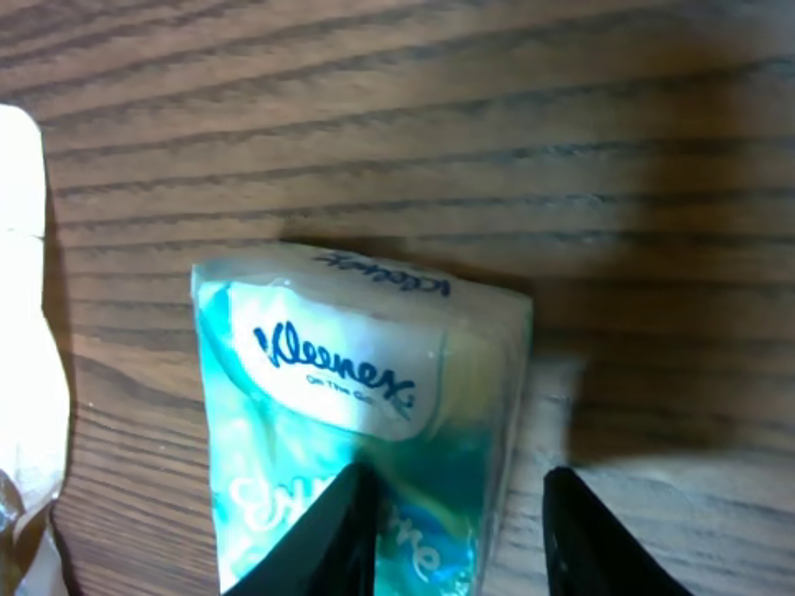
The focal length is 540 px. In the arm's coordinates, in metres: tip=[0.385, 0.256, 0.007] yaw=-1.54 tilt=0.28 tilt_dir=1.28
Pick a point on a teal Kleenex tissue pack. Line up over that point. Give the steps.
Teal Kleenex tissue pack: at (356, 421)
Where the gripper would land: (474, 492)
Gap right in the image ≈ -0.016 m
Gap up in the image ≈ 0.019 m
Image right, in the arm's axes = (cos(yaw), sin(yaw)) = (cos(-1.54), sin(-1.54)) = (0.031, -1.000)
Image up, in the arm's axes = (-sin(yaw), cos(yaw)) = (1.000, 0.031)
Move = gap right × image right + gap up × image up = -0.016 × (0.031, -1.000) + 0.019 × (1.000, 0.031) = (0.019, 0.017) m
New position = tip + move = (0.385, 0.256) + (0.019, 0.017) = (0.404, 0.273) m
Distance to move = √(0.019² + 0.017²) = 0.025 m
Already lined up (within 0.02 m)? 0.025 ≥ 0.02, so no
